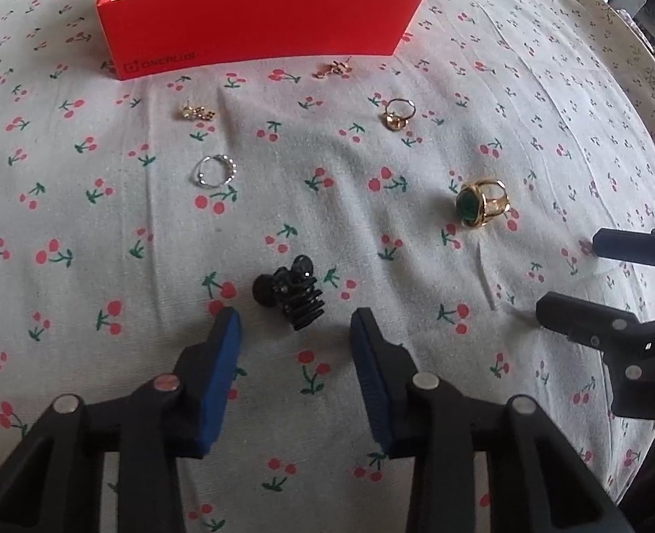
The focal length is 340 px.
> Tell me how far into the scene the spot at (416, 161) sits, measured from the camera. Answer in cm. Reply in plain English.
The camera sees the spot at (416, 161) at a depth of 16.4 cm.
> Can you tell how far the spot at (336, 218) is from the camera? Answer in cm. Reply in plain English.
The range from the camera to the spot at (336, 218) is 14.7 cm.
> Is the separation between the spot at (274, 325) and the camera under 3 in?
No
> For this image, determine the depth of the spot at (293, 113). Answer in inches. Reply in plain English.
Seen from the camera, the spot at (293, 113) lies at a depth of 6.2 in.
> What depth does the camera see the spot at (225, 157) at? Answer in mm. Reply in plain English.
The z-distance from the camera to the spot at (225, 157) is 144 mm.
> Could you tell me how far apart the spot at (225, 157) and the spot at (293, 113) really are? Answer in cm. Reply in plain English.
The distance of the spot at (225, 157) from the spot at (293, 113) is about 4.2 cm.
